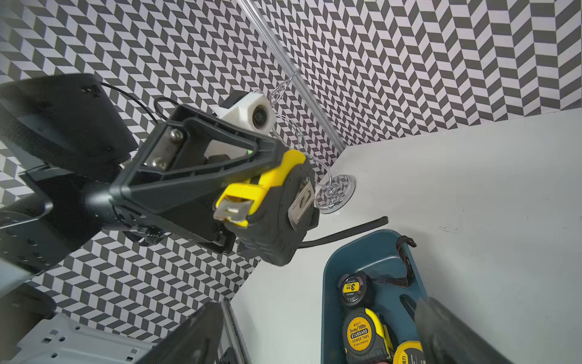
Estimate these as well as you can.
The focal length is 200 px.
Seen from the camera, the spot at <172, 192> lies at a depth of 0.115 meters.
Seen from the camera, the table near <472, 188> lies at a depth of 0.378 meters.
Seen from the camera, the spot at <352, 19> lies at a depth of 0.487 meters.
